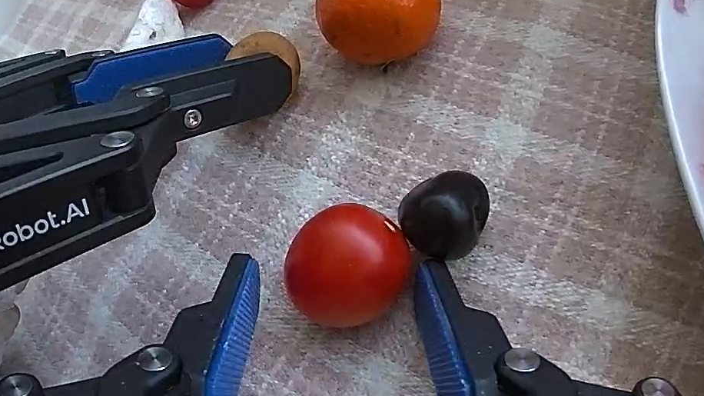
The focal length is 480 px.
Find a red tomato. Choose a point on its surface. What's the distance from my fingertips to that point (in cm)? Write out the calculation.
Where the fingertips would meet: at (335, 280), depth ≈ 12.9 cm
Red tomato: at (348, 262), depth ≈ 11.0 cm
Ahead = object depth - fingertip depth = 11.0 - 12.9 = -1.9 cm
Right of the fingertips ≈ 0.3 cm
Down from the fingertips ≈ -1.0 cm
Straight-line distance = √(ahead² + right² + down²) = √((-1.9)² + 0.3² + (-1.0)²) = 2.2 cm
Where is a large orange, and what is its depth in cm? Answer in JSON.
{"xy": [377, 5], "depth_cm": 13.9}
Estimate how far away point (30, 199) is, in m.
0.072
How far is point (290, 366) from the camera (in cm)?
12.6
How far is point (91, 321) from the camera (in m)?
0.154
